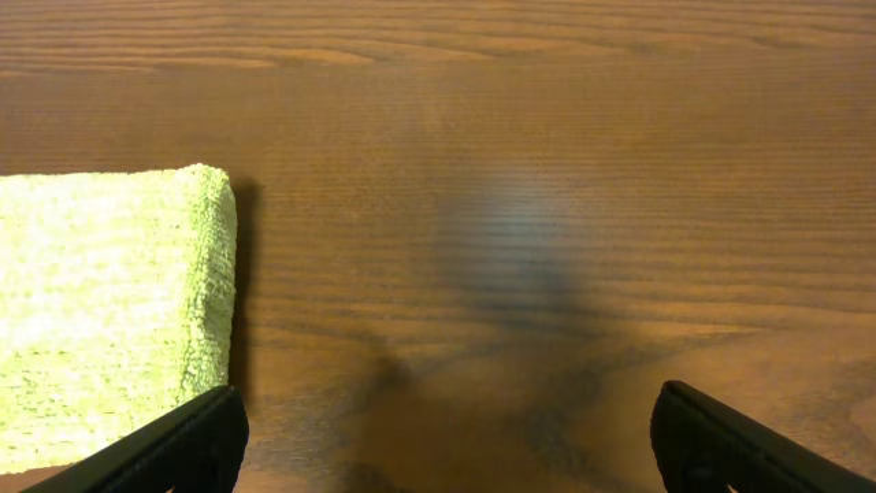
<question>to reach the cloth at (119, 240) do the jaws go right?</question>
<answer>no</answer>
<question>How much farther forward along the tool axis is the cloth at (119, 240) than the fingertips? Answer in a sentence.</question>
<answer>In the gripper's forward direction, the gap from the tips to the cloth at (119, 240) measures 8.3 cm.</answer>
